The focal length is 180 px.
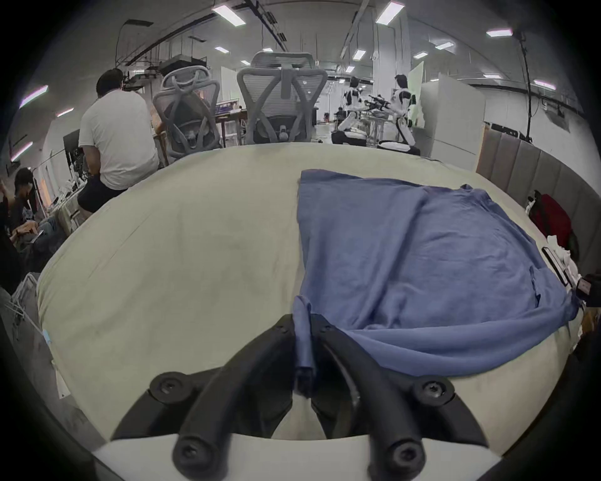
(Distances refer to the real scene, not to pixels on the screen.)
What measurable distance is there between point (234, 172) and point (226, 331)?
1.511ft

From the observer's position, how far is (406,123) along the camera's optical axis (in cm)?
208.2

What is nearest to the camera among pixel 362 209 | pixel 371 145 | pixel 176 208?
pixel 362 209

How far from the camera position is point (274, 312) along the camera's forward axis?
0.481ft

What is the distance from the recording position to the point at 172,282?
0.166 m

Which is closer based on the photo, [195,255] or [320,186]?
[195,255]

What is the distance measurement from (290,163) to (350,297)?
0.480 meters

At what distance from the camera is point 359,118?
2.918 metres

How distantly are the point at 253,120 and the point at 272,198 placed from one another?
0.932 meters

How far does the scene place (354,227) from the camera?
0.779ft

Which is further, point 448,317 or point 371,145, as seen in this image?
point 371,145

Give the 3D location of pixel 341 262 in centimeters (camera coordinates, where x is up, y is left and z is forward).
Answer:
(-2.3, -4.3, 18.9)

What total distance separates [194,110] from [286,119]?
2.376 feet

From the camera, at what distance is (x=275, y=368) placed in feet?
0.227

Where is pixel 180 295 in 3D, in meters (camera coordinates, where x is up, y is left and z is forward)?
(-0.057, 0.127, 0.154)

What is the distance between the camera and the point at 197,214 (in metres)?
0.285

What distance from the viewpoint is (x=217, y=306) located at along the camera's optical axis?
149 mm

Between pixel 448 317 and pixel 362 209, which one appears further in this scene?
pixel 362 209

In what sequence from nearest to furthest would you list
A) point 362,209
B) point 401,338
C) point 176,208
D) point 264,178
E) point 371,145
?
point 401,338
point 362,209
point 176,208
point 264,178
point 371,145

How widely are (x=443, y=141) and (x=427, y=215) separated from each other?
3.156m

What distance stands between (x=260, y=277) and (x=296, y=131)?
1121 millimetres

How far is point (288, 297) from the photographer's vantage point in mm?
158

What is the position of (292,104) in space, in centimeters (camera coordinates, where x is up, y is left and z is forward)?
(80.8, 5.2, 85.0)
